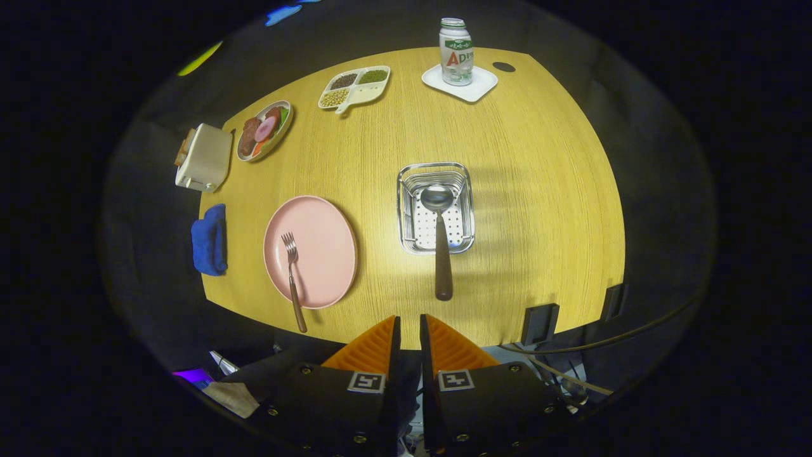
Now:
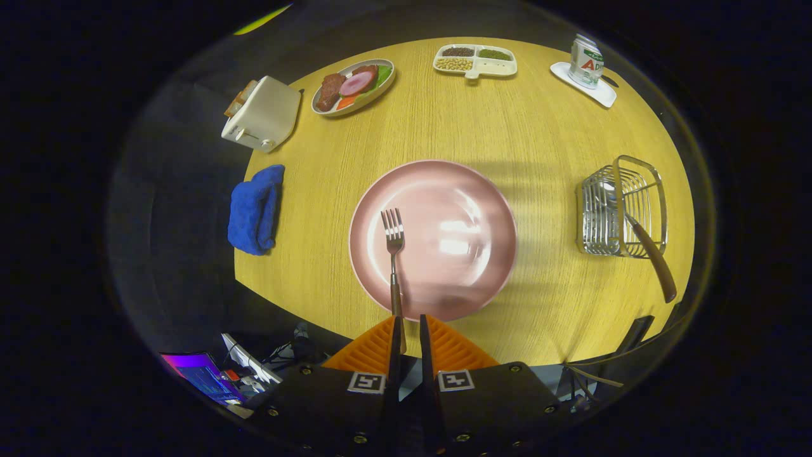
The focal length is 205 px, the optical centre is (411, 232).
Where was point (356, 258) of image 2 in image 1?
[271, 270]
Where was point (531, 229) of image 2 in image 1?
[377, 236]
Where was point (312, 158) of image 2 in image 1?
[241, 197]
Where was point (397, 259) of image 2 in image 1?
[294, 267]
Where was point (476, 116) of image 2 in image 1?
[340, 149]
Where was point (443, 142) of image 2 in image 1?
[316, 177]
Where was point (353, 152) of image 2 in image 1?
[264, 191]
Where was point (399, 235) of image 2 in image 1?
[294, 250]
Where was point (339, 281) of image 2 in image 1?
[268, 288]
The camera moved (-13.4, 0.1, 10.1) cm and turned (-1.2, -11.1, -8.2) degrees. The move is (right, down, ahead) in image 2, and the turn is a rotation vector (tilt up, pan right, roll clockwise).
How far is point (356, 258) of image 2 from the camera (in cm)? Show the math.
In image 1: (271, 270)
Lens distortion: too large to triangulate
Depth by eye ≈ 25.7 cm
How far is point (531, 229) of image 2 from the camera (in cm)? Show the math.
In image 1: (377, 236)
Lens distortion: too large to triangulate
Depth by eye ≈ 21.3 cm
